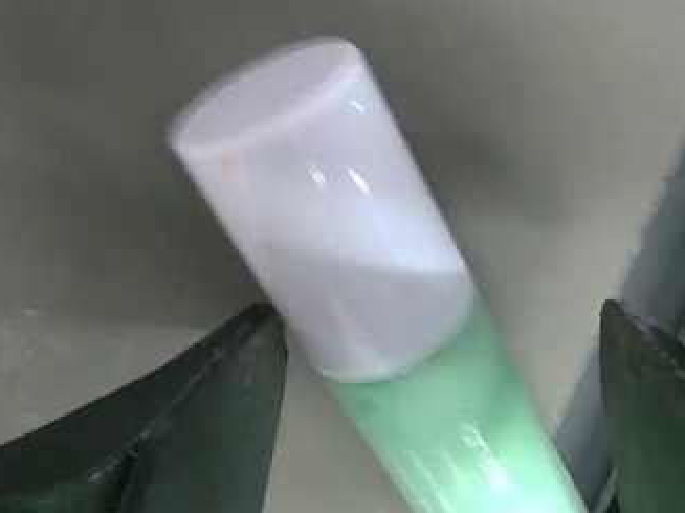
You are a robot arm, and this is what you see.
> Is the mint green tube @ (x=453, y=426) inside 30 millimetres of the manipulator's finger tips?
Yes
